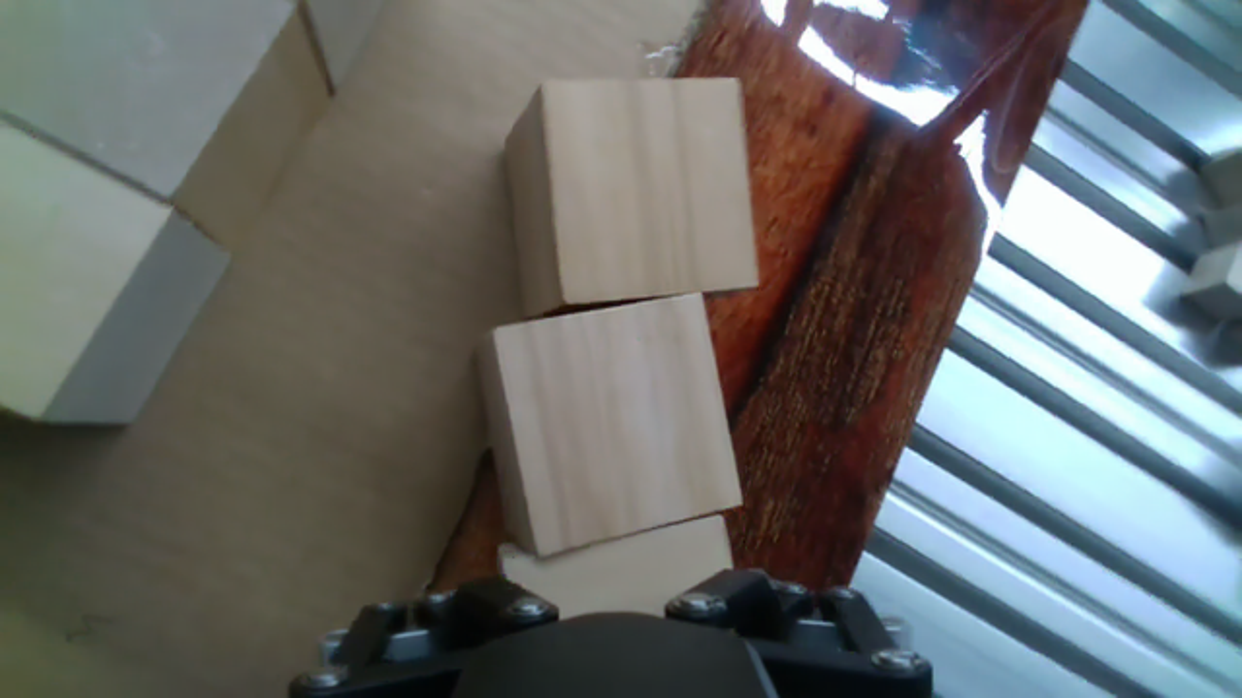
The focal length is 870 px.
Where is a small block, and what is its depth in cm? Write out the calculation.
Location: (1213, 284)
Edges: (1211, 253), (1211, 315)
Size in pixels = 315 − 253 = 62 px
Real size ≈ 2.4 cm
Depth = focal length × real size / size in pixels = 870 × 2.4 / 62 = 33.7 cm
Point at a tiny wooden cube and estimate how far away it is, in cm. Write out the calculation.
Location: (623, 146)
Edges: (618, 80), (641, 296)
Size in pixels = √((641 − 618)² + (296 − 80)²) = 217 px
Real size ≈ 6.0 cm
Depth = focal length × real size / size in pixels = 870 × 6.0 / 217 = 24.1 cm
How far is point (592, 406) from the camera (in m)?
0.231
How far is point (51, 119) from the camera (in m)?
0.210
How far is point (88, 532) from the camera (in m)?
0.257
